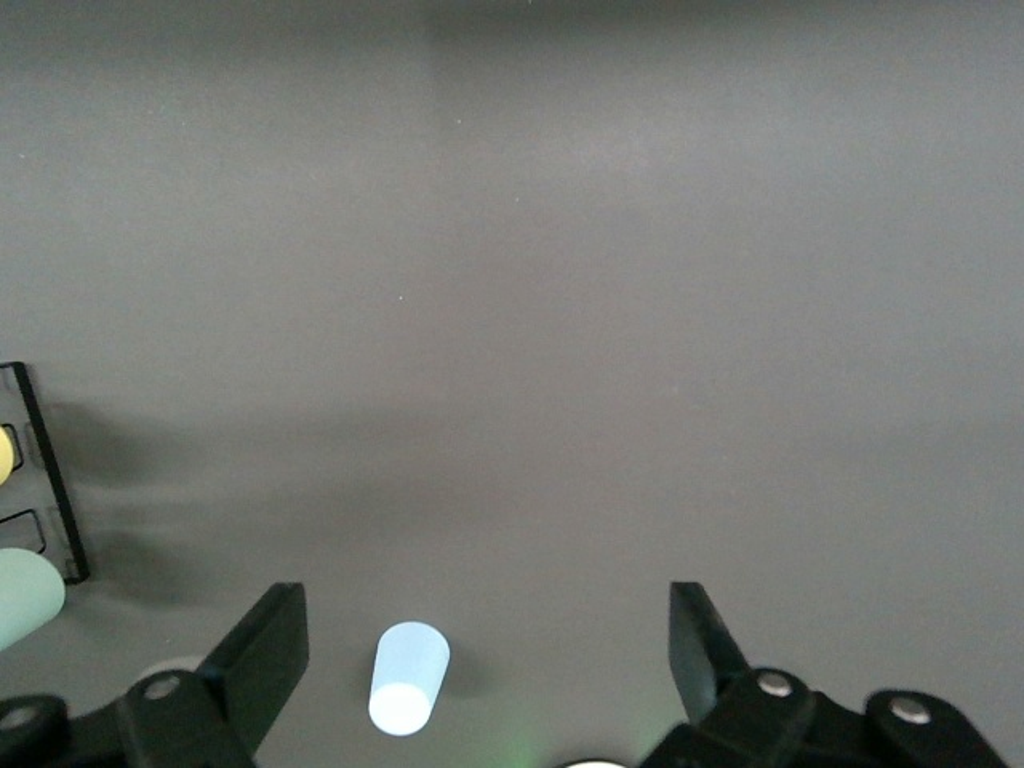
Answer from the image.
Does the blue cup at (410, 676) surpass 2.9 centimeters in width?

yes

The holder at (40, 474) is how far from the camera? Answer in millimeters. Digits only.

595

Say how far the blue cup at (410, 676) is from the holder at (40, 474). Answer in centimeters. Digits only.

40.8

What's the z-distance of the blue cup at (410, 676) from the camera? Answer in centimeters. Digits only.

57.9

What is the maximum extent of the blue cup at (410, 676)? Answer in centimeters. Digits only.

10.6

